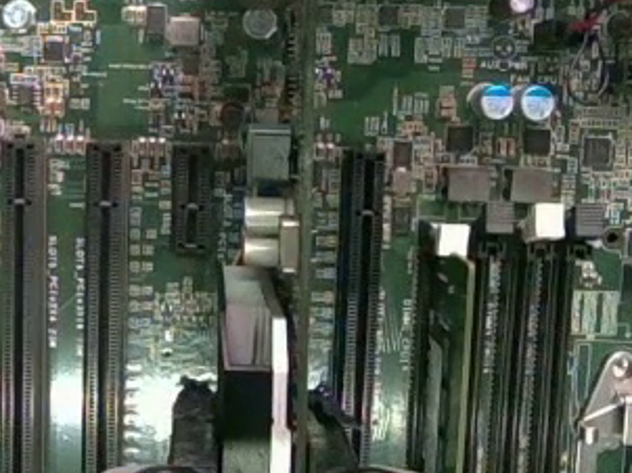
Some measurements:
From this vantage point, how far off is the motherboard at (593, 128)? approximately 20.7 cm
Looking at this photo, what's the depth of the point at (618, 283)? approximately 21.4 cm
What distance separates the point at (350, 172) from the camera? approximately 20.2 cm
